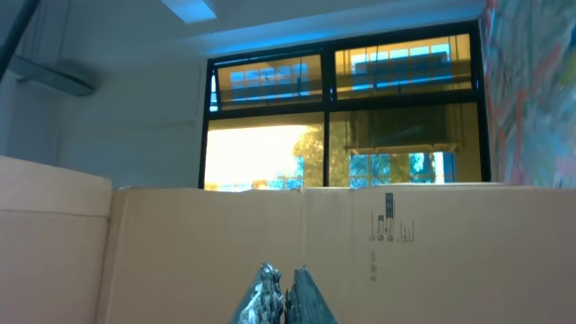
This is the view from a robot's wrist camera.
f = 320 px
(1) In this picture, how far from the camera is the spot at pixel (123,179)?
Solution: around 3.498 m
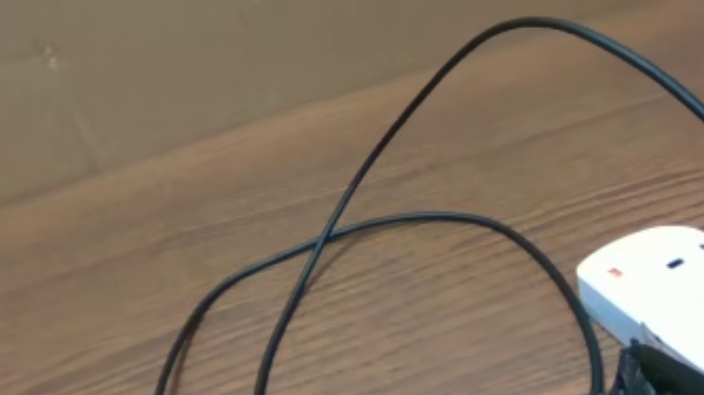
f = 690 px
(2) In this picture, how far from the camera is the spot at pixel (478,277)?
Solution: around 0.382 m
